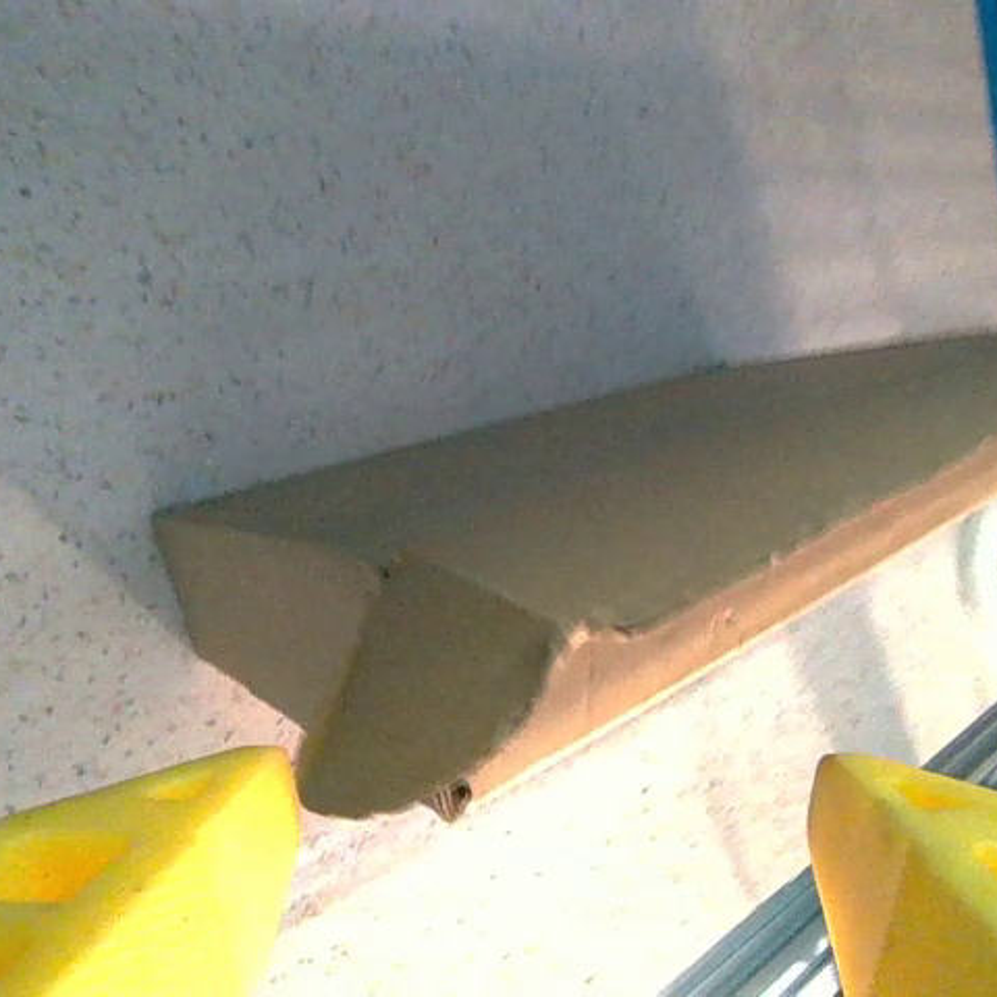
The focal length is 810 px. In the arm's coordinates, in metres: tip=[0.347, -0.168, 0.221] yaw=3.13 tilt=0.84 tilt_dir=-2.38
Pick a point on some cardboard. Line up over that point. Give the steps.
Cardboard: at (460, 603)
Spot straight below the gripper: (451, 757)
Error right in the picture ≈ 0.005 m
Error up in the picture ≈ 0.021 m
Picture right, in the arm's axes = (cos(yaw), sin(yaw)) = (cos(3.13), sin(3.13)) = (-1.000, 0.012)
Picture up, in the arm's axes = (-sin(yaw), cos(yaw)) = (-0.012, -1.000)
Move = error right · picture right + error up · picture up = 0.005 · (-1.000, 0.012) + 0.021 · (-0.012, -1.000) = (-0.005, -0.021) m
New position = tip + move = (0.347, -0.168) + (-0.005, -0.021) = (0.342, -0.189) m
Length of the move = √((-0.005)² + (-0.021)²) = 0.022 m
Lined up before moving (within 0.02 m)? 0.022 ≥ 0.02, so no
